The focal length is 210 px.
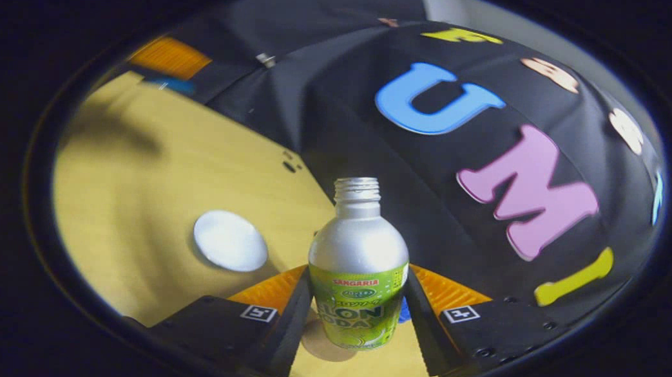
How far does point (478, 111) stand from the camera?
464 millimetres

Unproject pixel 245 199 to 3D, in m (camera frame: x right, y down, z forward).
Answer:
(-0.152, 0.020, 0.320)

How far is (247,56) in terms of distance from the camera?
1.489 feet

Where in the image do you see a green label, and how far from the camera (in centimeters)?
(358,278), 9.6 centimeters

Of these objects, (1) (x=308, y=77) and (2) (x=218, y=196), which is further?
(1) (x=308, y=77)

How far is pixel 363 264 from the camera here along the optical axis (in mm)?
97

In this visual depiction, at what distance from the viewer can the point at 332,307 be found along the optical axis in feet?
0.338

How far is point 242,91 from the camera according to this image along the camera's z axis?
1.738 feet

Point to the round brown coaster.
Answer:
(323, 343)

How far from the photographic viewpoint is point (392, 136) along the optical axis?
1.853 feet

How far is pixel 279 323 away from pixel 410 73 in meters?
0.642

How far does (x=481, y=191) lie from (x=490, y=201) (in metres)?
0.045

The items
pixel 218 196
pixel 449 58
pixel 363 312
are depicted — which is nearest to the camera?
pixel 363 312

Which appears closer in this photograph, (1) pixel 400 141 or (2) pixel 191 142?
(2) pixel 191 142

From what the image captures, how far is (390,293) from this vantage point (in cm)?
10.0

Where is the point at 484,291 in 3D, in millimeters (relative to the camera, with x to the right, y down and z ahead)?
(475, 384, 462)

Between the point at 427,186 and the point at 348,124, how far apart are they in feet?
1.031

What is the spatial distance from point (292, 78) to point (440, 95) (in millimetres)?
427

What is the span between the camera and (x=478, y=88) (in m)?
0.445
